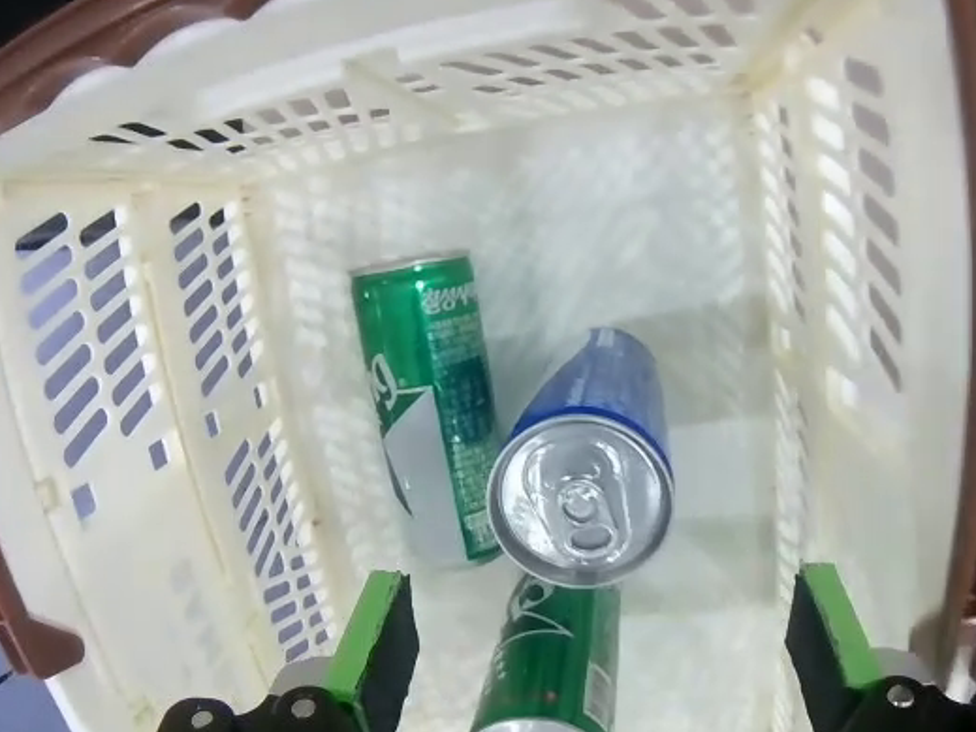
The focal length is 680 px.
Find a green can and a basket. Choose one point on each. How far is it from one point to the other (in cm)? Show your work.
Green can: at (414, 303), depth ≈ 25.6 cm
Basket: at (728, 143), depth ≈ 27.1 cm
Difference across the image ≈ 14.6 cm
Depth difference = 27.1 - 25.6 = 1.5 cm
Total distance = √(difference across the image² + depth difference²) = √(14.6² + 1.5²) = 14.7 cm
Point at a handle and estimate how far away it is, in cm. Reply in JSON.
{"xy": [38, 650], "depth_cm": 14.6}
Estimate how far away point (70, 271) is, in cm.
18.1
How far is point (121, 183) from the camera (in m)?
0.20
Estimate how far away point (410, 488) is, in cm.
27.7
